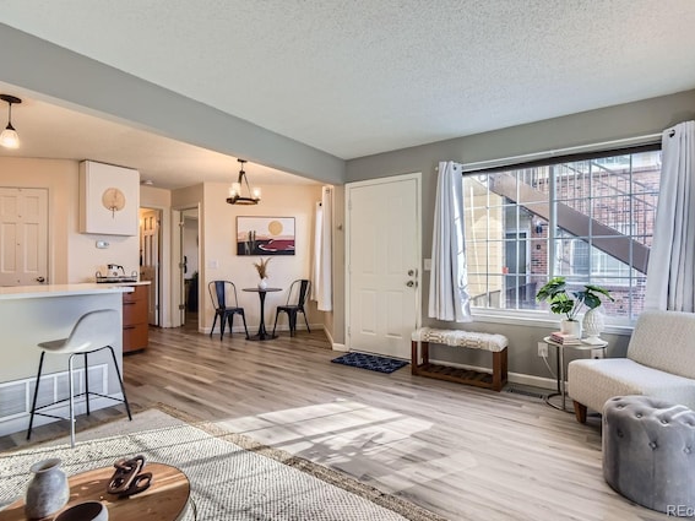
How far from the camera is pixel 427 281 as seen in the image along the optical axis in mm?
4440

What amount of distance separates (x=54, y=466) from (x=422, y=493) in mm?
1658

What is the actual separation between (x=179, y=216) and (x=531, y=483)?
7019 mm

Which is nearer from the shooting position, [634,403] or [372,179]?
[634,403]

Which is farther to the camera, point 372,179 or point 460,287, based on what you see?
point 372,179

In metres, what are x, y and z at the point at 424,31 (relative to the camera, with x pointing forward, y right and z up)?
(2.23, 0.45, 1.35)

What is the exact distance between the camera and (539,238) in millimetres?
3800

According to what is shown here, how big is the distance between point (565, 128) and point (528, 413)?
2585 mm

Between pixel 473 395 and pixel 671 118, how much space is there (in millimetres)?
2841

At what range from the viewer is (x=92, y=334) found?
2718mm

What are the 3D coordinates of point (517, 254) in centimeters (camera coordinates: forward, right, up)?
(394, 178, 6)

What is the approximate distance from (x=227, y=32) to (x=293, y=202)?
467cm

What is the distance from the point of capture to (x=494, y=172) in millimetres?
4082

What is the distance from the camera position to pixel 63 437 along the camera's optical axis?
2.74 m

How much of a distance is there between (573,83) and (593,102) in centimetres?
50

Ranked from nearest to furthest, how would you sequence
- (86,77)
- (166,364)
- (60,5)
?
(60,5) < (86,77) < (166,364)

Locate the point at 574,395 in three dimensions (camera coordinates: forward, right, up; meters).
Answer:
(2.84, 1.71, -1.01)

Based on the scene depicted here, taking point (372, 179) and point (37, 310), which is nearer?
point (37, 310)

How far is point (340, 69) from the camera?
8.83ft

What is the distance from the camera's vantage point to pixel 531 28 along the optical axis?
220 centimetres

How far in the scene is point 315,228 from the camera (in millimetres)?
6904

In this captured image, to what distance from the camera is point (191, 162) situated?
17.1 feet

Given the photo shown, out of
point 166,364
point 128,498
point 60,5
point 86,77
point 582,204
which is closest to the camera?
point 128,498
